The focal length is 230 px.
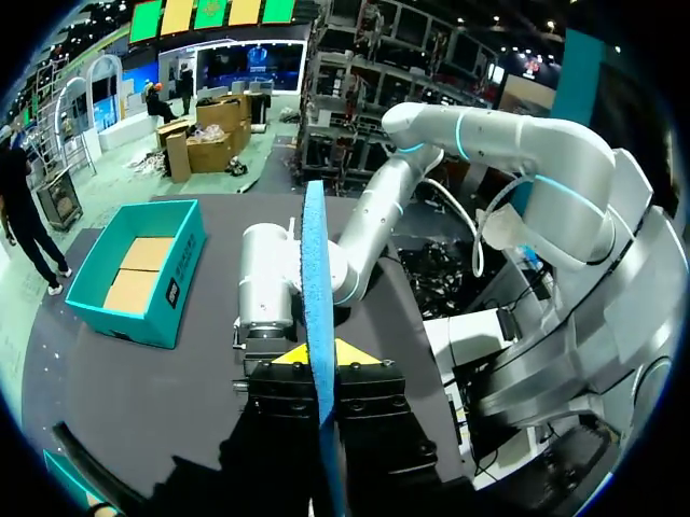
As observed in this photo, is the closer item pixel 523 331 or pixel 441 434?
pixel 441 434

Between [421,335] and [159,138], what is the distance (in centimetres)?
401.8

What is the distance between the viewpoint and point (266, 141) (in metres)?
3.315

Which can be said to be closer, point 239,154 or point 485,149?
point 485,149

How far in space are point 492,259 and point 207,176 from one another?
317.6cm

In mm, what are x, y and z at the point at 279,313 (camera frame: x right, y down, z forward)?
(-94, 92, 358)

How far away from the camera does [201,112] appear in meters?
1.960

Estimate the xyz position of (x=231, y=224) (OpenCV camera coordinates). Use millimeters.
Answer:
(-350, -110, 694)

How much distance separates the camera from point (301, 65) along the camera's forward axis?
4185mm

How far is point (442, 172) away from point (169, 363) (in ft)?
10.098

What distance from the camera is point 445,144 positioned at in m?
0.351

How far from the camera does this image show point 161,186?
6.735 ft

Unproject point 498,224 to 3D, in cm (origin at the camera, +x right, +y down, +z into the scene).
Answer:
(156.4, -32.1, 179.4)

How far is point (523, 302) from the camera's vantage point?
0.806 metres

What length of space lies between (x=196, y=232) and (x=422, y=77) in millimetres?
2261

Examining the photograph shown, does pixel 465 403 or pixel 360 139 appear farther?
pixel 360 139

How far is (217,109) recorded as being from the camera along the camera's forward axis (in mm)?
2012

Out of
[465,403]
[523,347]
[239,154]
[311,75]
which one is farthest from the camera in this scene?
[239,154]

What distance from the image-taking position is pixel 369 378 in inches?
2.99

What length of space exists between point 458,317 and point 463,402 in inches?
14.45

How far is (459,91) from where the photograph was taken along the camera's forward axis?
1.631 metres

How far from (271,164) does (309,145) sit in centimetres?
76.5

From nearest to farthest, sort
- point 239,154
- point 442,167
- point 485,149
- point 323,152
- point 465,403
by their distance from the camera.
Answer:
1. point 485,149
2. point 465,403
3. point 323,152
4. point 442,167
5. point 239,154
